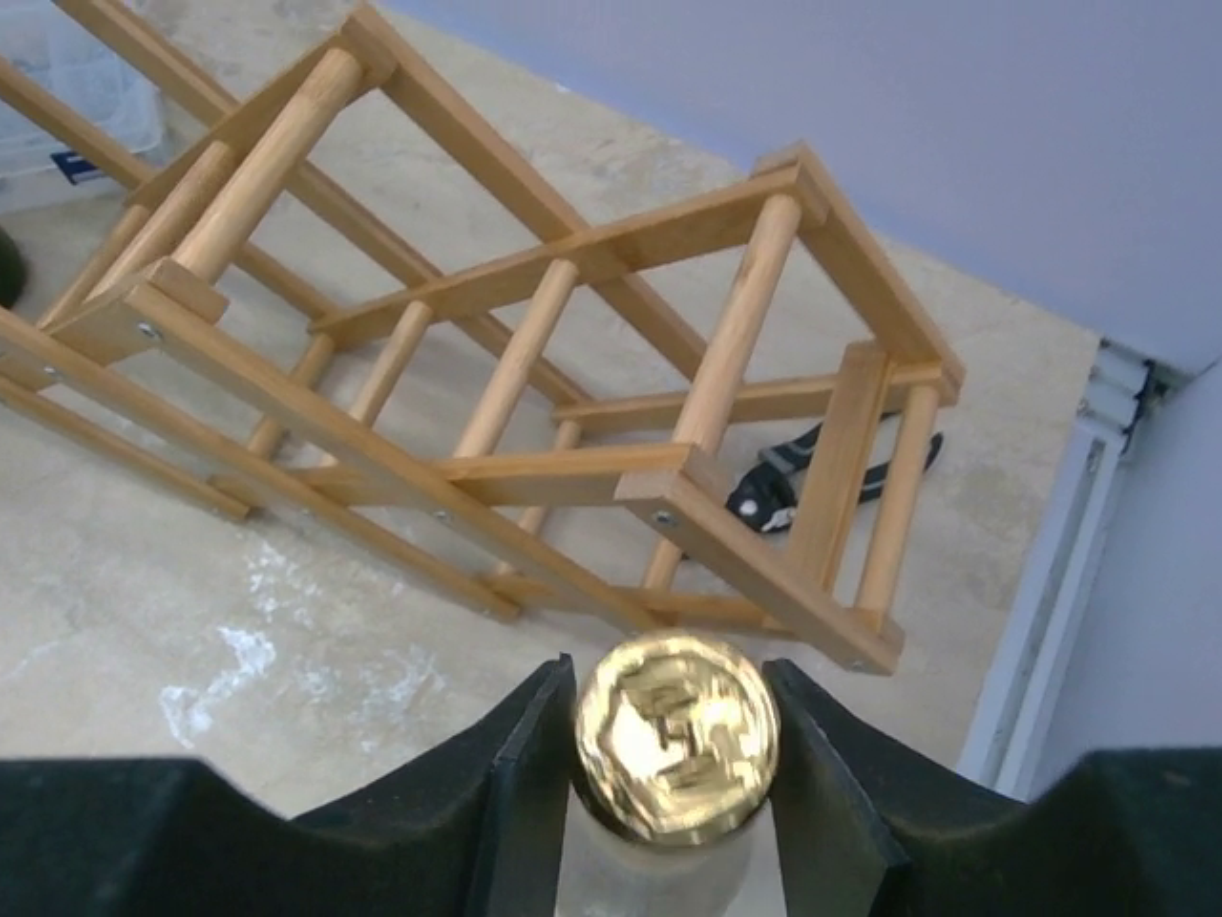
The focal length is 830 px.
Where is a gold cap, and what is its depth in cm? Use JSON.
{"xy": [674, 738], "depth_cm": 11.6}
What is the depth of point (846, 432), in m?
0.317
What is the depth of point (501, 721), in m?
0.102
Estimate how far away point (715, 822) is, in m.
0.112
